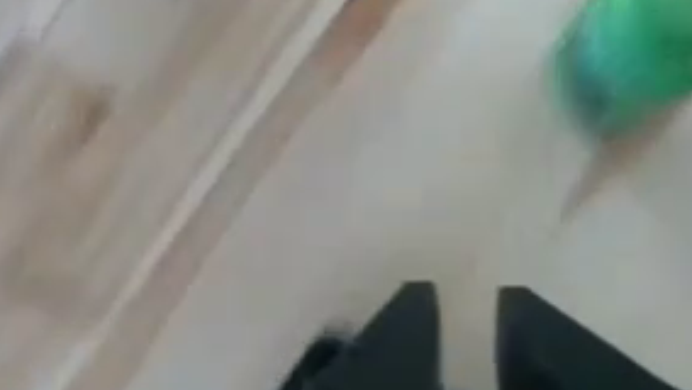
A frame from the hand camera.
> How far apart are pixel x=486, y=318 and pixel x=205, y=188 in real space, point to point?
Around 11 centimeters.
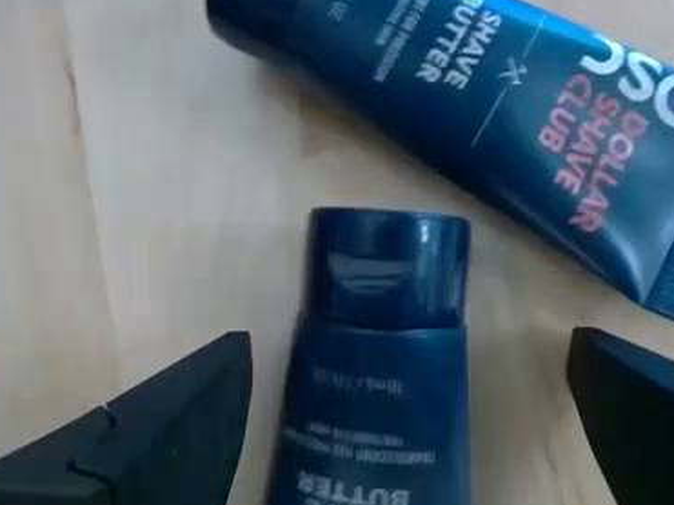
> How far apart are pixel x=460, y=184 and pixel x=158, y=35 in real space, point to point?
Around 8 centimeters.
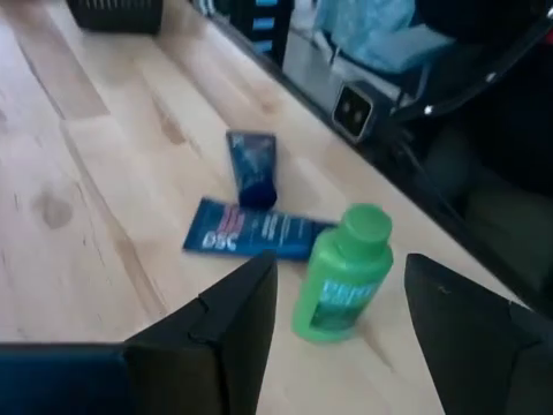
> How far apart are pixel x=260, y=249 and pixel x=316, y=363 in real space, point to point?
Around 8 centimeters.
